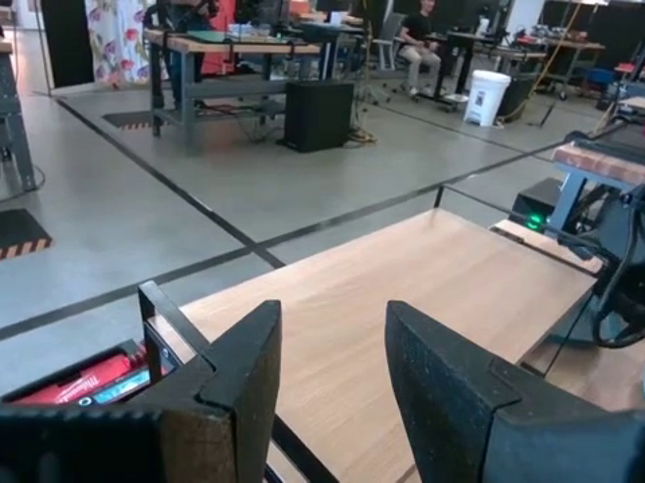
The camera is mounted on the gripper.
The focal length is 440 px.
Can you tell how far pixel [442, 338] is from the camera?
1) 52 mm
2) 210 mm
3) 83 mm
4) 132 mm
3
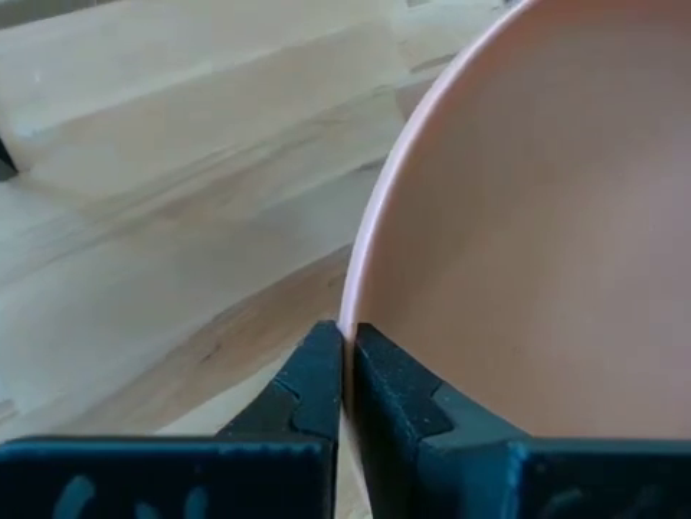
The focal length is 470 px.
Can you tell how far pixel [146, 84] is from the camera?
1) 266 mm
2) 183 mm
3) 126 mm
1
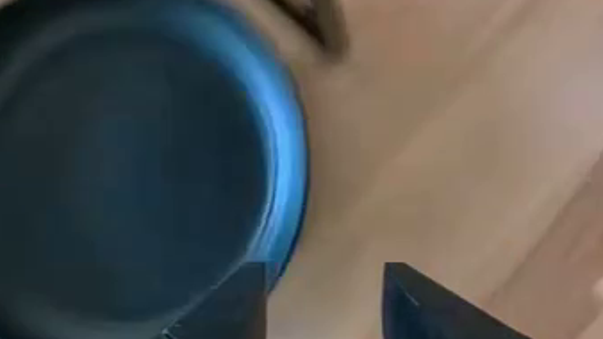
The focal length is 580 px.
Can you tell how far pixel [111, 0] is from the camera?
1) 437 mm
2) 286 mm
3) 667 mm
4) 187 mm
2
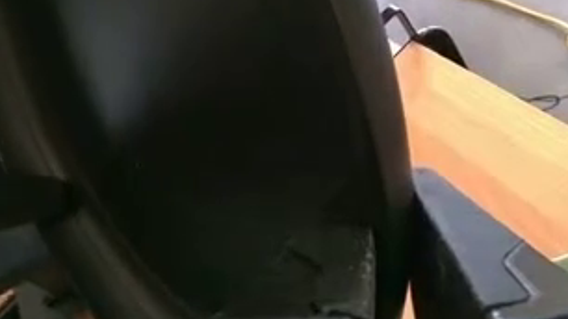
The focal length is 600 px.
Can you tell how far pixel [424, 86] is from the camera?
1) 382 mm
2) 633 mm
1
